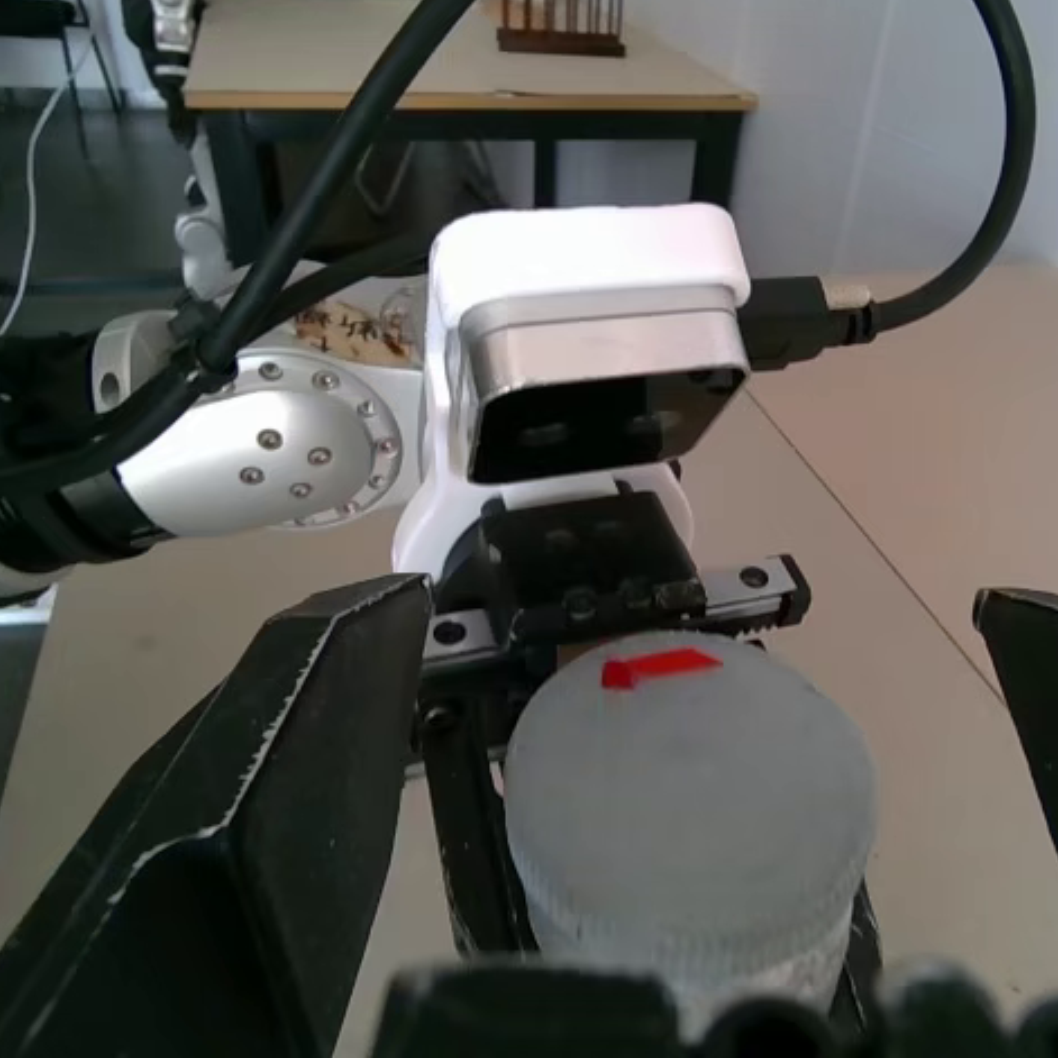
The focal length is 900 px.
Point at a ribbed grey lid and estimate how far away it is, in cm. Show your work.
Position in the image: (686, 800)
Endpoints: (506, 764), (869, 860)
Size in the image = √((869 - 506)² + (860 - 764)²) = 375 px
Physical size ≈ 4.5 cm
Distance = focal length · physical size / size in the image = 900 · 4.5 / 375 = 10.8 cm
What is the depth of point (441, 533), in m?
0.180
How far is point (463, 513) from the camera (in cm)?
17.6
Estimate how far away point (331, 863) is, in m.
0.070
